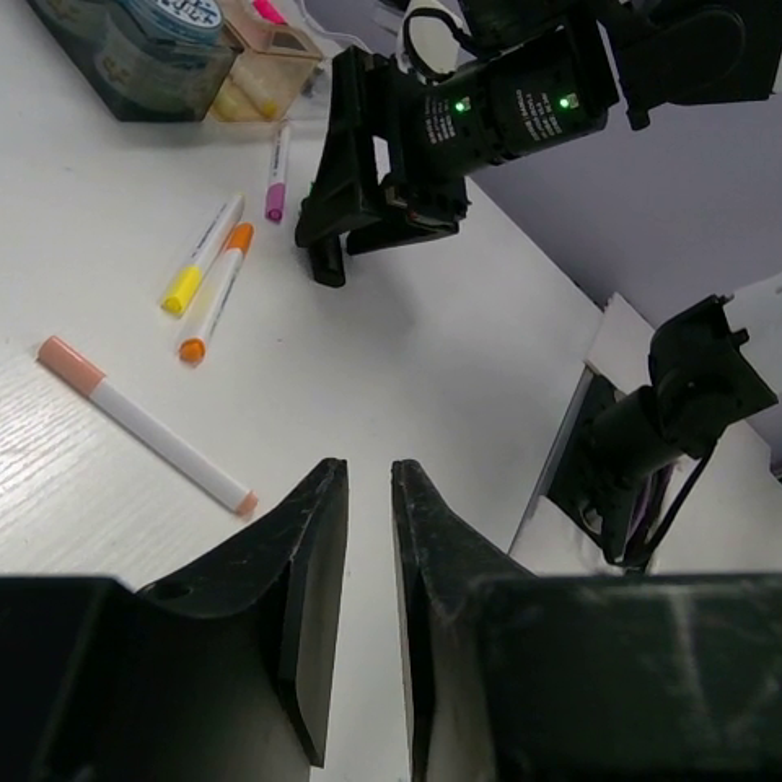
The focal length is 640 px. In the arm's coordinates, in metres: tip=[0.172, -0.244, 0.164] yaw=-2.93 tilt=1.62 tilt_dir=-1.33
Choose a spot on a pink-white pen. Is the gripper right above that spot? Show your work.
Pink-white pen: pixel (144, 427)
Going straight down, the gripper lands at: (155, 671)
Gap right in the image ~ -0.034 m
Gap up in the image ~ 0.102 m
Image right, in the arm's axes = (cos(yaw), sin(yaw)) = (cos(-2.93), sin(-2.93)) = (-0.978, -0.210)
Image up, in the arm's axes = (-sin(yaw), cos(yaw)) = (0.210, -0.978)
Move = gap right * image right + gap up * image up = -0.034 * (-0.978, -0.210) + 0.102 * (0.210, -0.978) = (0.055, -0.093) m
Goal = tip + move = (0.172, -0.244) + (0.055, -0.093) = (0.227, -0.337) m
Length of the move = sqrt(0.055**2 + (-0.093)**2) = 0.108 m
Lined up (within 0.02 m)? 0.108 >= 0.02, so no
